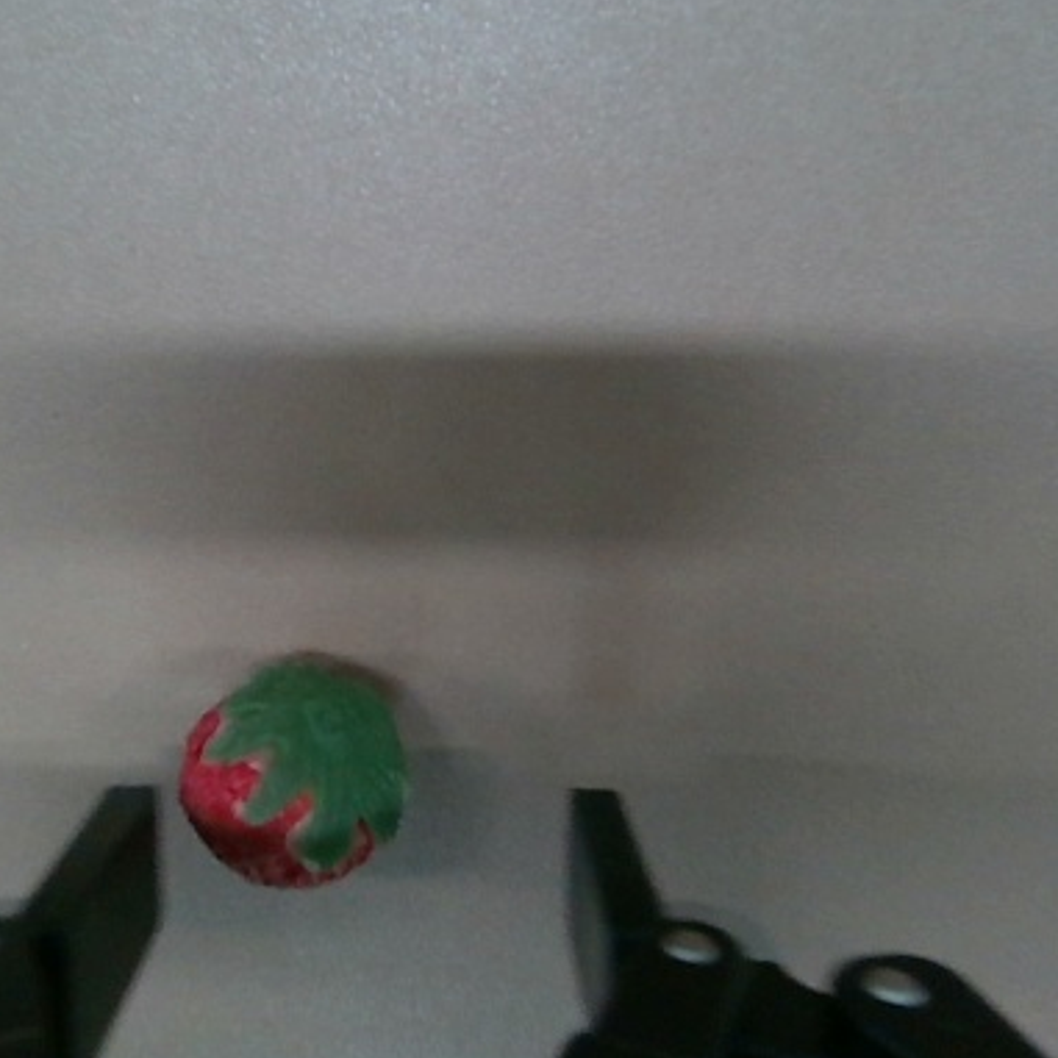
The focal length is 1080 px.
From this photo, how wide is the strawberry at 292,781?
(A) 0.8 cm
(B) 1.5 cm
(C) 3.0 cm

C

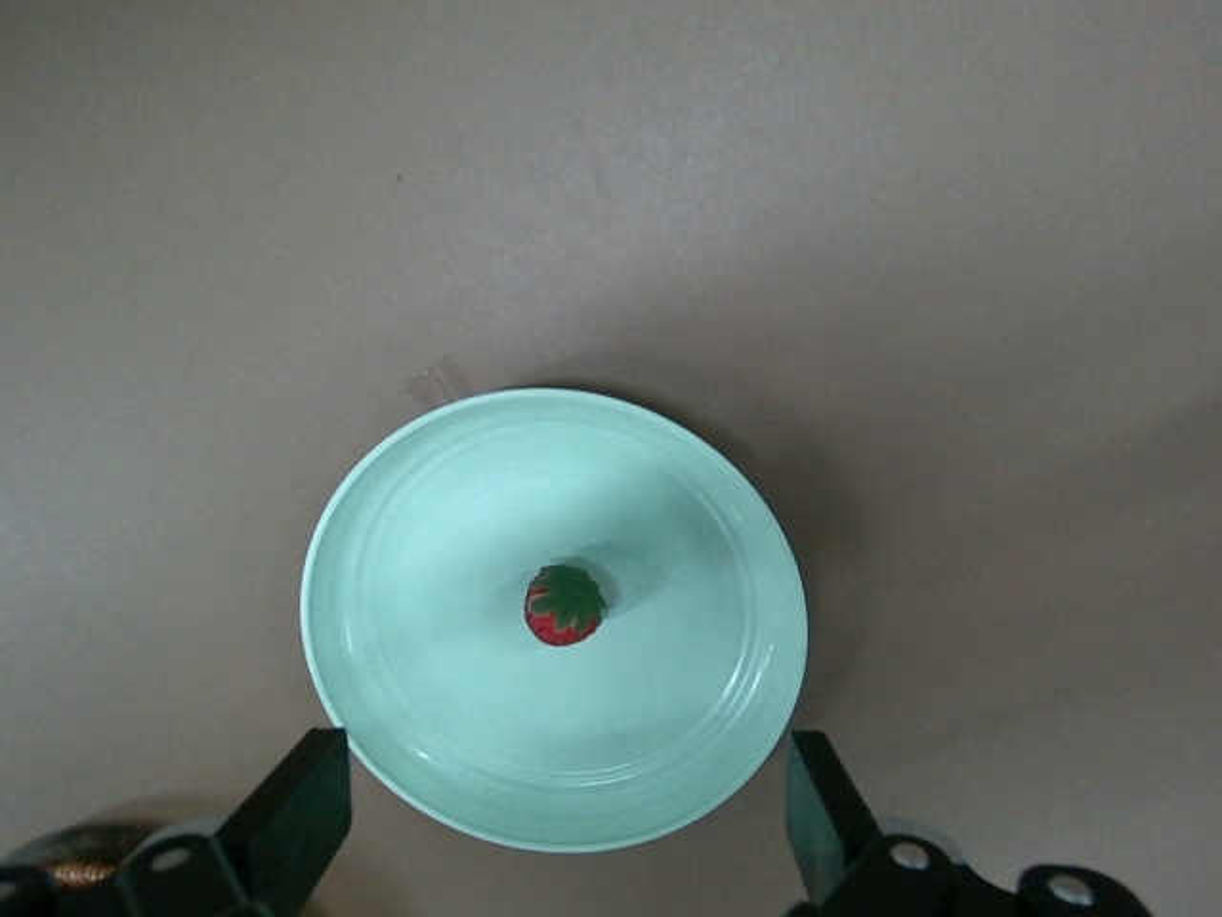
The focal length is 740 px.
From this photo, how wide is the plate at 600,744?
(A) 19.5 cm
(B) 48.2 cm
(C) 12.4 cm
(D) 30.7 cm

A

